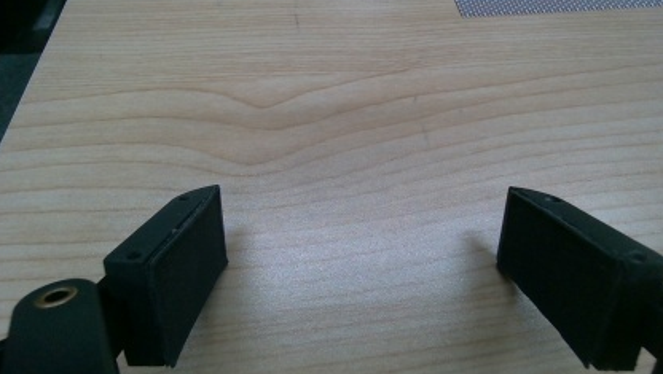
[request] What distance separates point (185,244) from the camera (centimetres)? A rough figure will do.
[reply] Approximately 7 cm
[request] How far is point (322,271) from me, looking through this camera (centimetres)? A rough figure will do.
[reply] Approximately 10 cm
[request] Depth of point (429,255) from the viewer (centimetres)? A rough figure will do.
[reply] Approximately 11 cm
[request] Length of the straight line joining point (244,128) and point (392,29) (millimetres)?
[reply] Approximately 80 mm
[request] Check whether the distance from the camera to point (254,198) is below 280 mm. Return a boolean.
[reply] True
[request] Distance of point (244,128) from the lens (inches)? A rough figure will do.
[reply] Approximately 5 in
